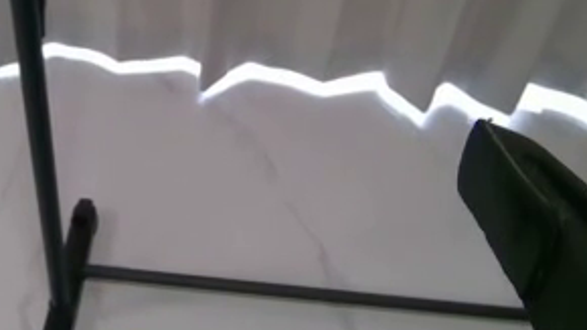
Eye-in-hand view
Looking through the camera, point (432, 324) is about 40 inches away.
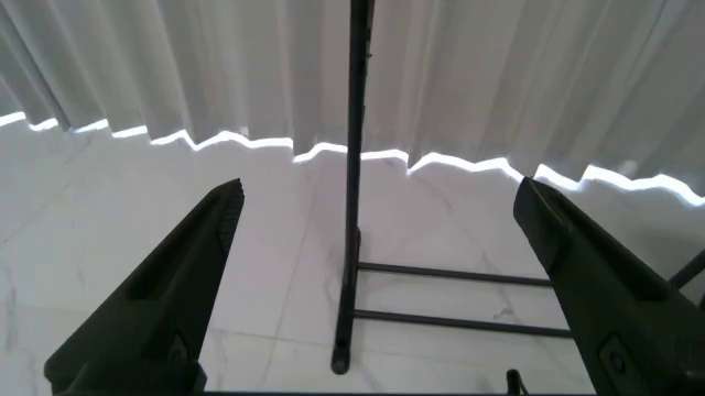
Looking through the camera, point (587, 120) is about 48 inches away.
